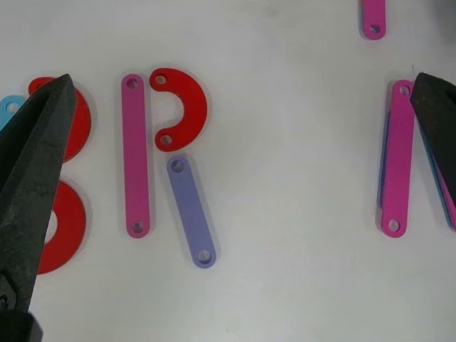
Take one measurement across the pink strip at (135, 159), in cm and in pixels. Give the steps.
Real size ≈ 13.0 cm
Edges: (132, 74), (139, 237)
Size in pixels = sqrt((139 - 132)^2 + (237 - 74)^2) = 163 px
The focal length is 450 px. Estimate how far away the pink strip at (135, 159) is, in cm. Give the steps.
Distance from the camera = focal length * real size / size in pixels = 450 * 13.0 / 163 = 35.9 cm
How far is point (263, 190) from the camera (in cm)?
35.7
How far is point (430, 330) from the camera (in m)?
0.338
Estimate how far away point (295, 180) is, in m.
0.361
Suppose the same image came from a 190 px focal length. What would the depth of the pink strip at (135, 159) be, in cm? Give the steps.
Distance from the camera = focal length * real size / size in pixels = 190 * 13.0 / 163 = 15.2 cm
